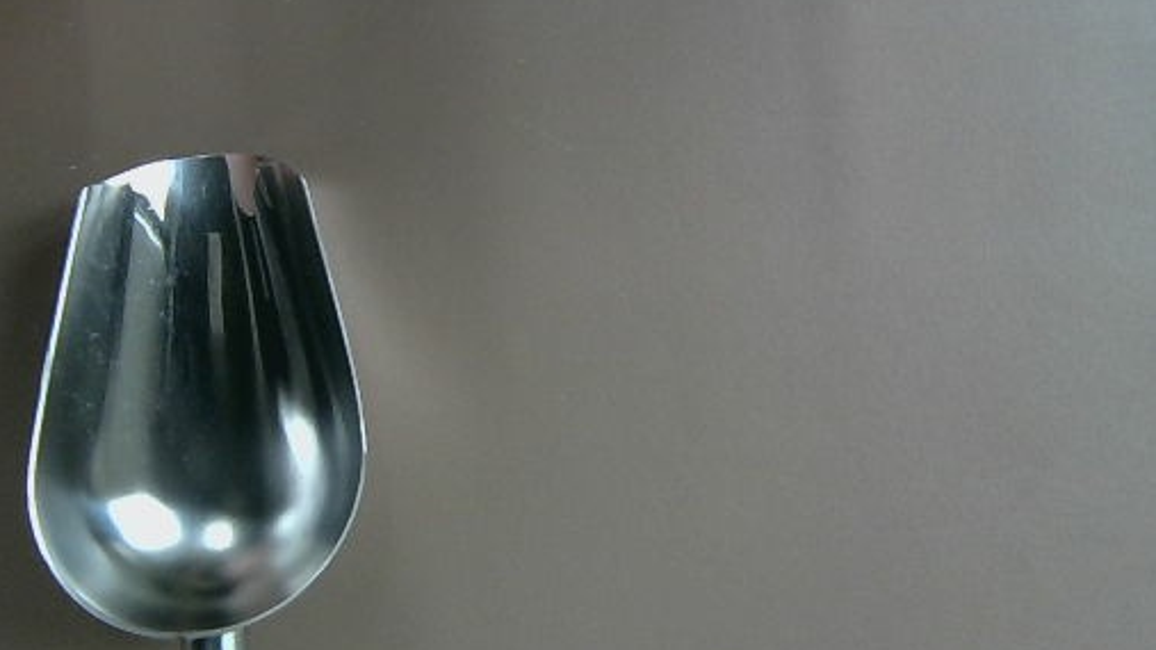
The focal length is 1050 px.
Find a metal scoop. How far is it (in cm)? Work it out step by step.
Pixel: (199, 441)
Edges: (28, 460), (354, 510)
Size in pixels = √((354 - 28)² + (510 - 460)²) = 330 px
Actual size ≈ 9.8 cm
Depth = focal length · actual size / size in pixels = 1050 · 9.8 / 330 = 31.2 cm
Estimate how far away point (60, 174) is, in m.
0.35
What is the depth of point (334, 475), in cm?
32.3
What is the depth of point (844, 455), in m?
0.37
